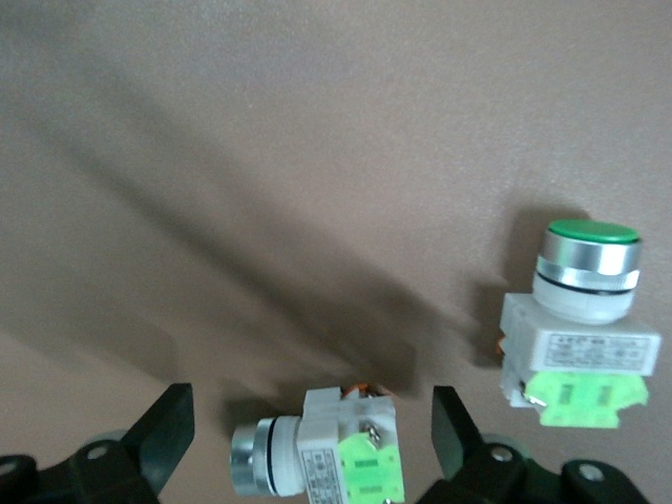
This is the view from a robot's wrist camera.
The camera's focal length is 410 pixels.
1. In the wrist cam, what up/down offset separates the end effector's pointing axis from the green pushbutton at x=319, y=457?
0.005 metres down.
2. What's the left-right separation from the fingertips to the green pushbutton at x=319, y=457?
0.004 metres to the right.
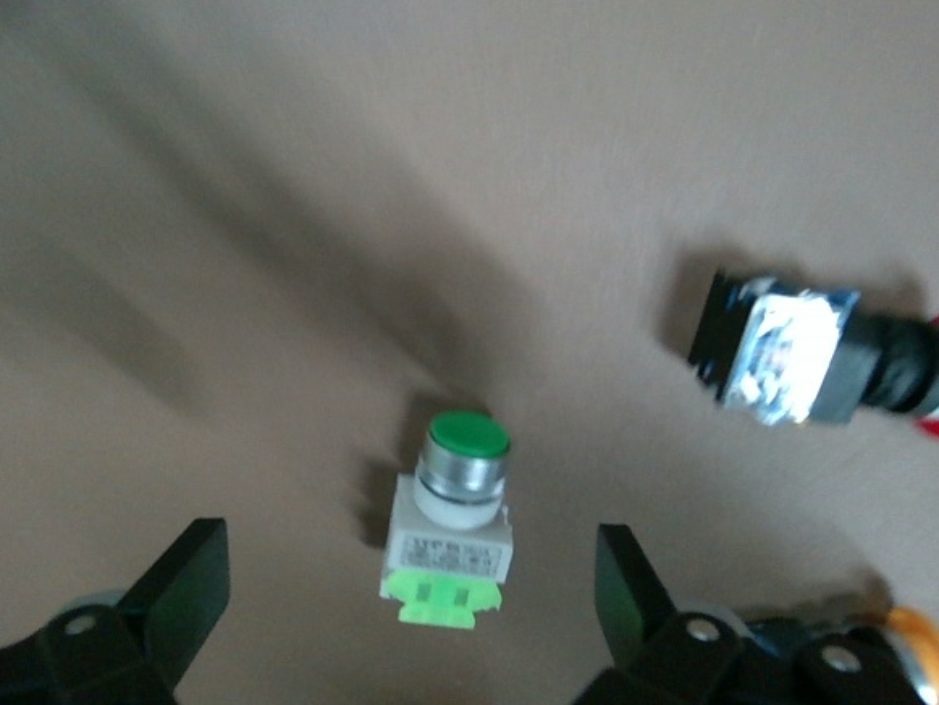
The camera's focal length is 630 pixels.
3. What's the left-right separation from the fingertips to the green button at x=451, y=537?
0.010 metres to the right.
